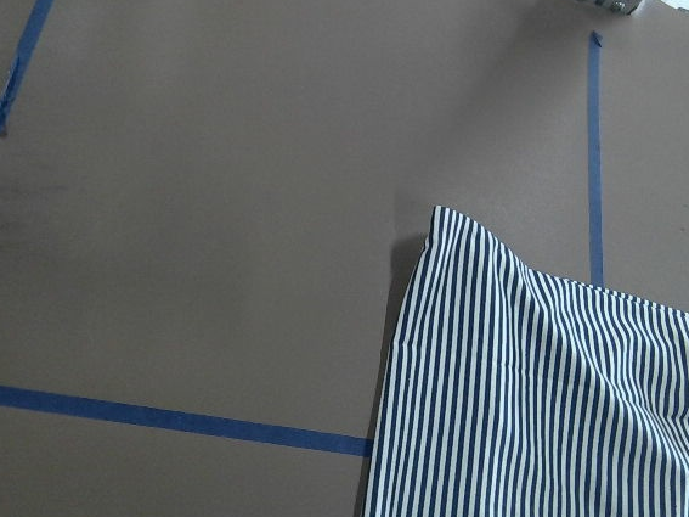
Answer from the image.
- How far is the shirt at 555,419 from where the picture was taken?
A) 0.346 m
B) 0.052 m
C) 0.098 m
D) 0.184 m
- A) 0.346 m
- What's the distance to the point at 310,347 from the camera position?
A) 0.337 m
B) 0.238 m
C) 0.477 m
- A) 0.337 m
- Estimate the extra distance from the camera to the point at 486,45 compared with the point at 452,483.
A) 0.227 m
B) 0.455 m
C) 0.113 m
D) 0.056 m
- C) 0.113 m
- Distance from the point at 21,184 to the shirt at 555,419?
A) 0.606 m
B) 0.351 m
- B) 0.351 m
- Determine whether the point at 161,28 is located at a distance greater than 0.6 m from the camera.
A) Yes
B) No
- B) No
